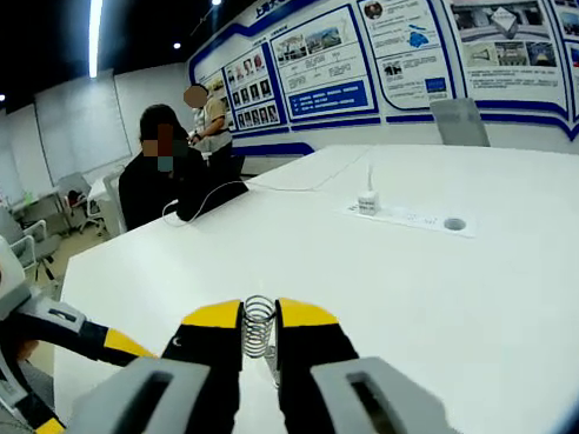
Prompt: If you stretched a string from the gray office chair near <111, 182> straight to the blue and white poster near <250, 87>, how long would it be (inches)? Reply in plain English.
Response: Straight-line distance, the gray office chair near <111, 182> to the blue and white poster near <250, 87>: 103.2 in.

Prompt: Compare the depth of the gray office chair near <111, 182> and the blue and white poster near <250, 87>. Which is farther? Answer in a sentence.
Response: Of the gray office chair near <111, 182> and the blue and white poster near <250, 87>, the one farther from the camera is the blue and white poster.

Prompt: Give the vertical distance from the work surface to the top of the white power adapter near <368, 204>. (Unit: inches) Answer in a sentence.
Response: The top of the white power adapter near <368, 204> is 1.6 in above the work surface.

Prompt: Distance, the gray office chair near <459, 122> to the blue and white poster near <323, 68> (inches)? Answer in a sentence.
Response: In the real scene, the gray office chair near <459, 122> and the blue and white poster near <323, 68> are separated by 64.6 in, point to point.

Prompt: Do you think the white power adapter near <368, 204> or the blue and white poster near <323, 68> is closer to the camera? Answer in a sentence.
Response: Of the white power adapter near <368, 204> and the blue and white poster near <323, 68>, the shallower in depth is the white power adapter.

